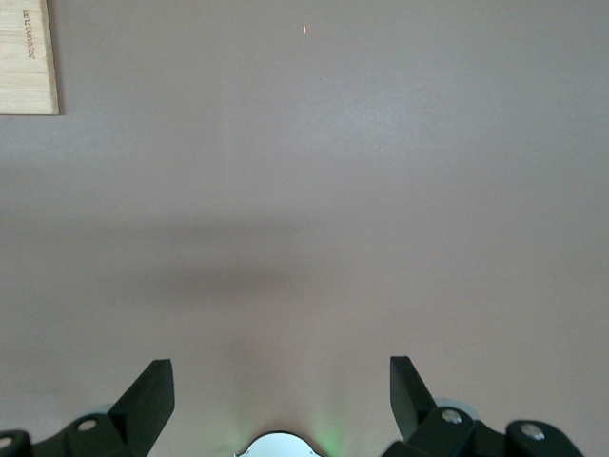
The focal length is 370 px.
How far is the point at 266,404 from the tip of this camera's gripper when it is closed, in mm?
625

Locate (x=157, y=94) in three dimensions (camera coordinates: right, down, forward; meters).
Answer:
(-0.251, -0.227, 0.614)

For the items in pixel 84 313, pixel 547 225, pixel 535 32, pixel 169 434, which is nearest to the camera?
pixel 535 32

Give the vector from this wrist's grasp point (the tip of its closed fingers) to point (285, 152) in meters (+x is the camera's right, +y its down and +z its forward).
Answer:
(-0.025, -0.191, 0.465)

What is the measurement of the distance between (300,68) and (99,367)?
67.0cm

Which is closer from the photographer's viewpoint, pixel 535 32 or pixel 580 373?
pixel 535 32

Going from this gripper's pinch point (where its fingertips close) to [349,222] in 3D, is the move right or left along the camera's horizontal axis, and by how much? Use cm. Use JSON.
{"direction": "right", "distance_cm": 8.6}

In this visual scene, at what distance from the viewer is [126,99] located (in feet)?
2.023

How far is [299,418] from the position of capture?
0.722 metres

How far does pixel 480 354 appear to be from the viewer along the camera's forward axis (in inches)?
27.12

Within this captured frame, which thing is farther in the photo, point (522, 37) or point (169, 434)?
point (169, 434)

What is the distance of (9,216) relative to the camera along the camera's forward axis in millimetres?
657

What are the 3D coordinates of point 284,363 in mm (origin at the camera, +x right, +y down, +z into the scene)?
(-44, 254, 701)

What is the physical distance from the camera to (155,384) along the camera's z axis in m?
0.132

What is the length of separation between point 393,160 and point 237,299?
0.373 m

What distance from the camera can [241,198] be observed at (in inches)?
25.36

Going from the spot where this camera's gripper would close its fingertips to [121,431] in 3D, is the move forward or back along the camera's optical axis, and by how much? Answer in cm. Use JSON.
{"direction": "back", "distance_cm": 5.1}

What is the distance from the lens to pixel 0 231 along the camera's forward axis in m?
0.663

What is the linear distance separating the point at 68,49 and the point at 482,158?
2.347 ft

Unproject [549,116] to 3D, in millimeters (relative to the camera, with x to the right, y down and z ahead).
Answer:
(405, -189, 609)

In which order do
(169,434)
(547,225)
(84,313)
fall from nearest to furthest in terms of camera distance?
(547,225) → (84,313) → (169,434)

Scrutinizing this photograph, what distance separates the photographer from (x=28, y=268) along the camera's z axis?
67.5cm

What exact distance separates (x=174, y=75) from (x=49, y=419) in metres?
0.714

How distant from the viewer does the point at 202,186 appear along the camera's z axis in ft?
2.105

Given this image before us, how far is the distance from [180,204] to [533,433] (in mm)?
629

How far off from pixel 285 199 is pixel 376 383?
0.392 metres

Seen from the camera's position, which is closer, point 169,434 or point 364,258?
point 364,258
